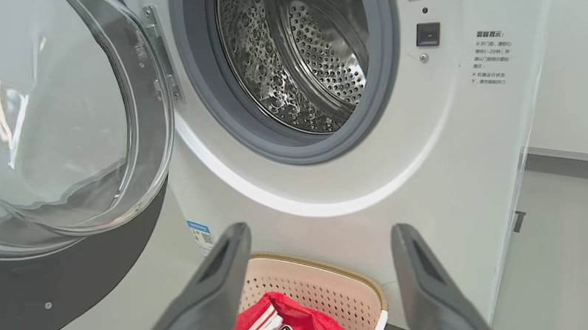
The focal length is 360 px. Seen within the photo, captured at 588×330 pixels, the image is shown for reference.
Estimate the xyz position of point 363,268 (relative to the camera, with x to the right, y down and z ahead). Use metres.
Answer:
(0.106, 0.158, 0.533)

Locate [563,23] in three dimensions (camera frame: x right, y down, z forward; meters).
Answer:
(0.590, -0.311, 0.818)

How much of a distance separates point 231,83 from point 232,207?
0.20 meters

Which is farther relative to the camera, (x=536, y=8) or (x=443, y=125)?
(x=443, y=125)

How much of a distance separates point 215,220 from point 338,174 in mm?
285

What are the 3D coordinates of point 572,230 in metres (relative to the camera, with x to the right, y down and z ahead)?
(0.604, 0.138, 0.741)

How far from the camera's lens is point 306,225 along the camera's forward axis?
1.808 ft

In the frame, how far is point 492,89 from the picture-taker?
34.5 cm

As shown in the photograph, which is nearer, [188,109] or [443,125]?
[443,125]

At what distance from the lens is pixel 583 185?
0.88 meters

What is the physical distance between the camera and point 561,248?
70.3 cm

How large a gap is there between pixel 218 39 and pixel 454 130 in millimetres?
354

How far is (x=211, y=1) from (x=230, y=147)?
205mm

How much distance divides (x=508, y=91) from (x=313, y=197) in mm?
290

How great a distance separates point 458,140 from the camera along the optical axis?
381mm

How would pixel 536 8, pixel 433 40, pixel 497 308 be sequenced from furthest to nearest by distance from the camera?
pixel 497 308, pixel 433 40, pixel 536 8

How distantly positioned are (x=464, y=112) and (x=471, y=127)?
0.056ft

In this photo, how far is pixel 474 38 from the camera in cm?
33.8

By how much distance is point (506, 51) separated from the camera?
328 millimetres

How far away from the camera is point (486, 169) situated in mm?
377

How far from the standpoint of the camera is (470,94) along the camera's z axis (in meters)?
0.36

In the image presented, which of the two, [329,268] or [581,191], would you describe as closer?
[329,268]

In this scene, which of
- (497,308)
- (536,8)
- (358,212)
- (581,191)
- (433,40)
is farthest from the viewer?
(581,191)
